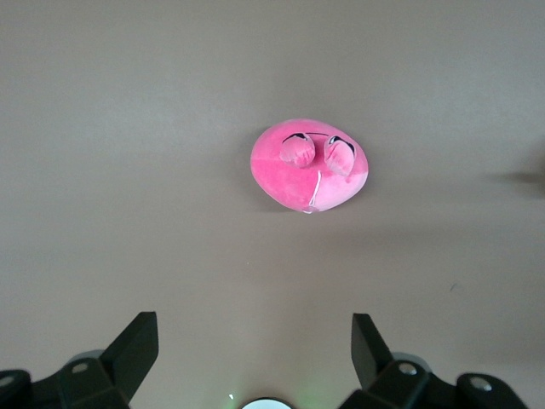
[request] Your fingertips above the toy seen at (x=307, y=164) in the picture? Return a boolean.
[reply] False.
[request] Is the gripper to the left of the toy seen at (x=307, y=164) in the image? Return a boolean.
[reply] True
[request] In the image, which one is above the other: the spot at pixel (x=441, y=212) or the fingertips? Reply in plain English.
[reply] The spot at pixel (x=441, y=212) appears above the fingertips in the image.
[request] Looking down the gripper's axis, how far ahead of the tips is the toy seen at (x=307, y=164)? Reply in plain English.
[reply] Measured along the approach axis, the fingertips are short of the toy seen at (x=307, y=164) by 0.305 meters.
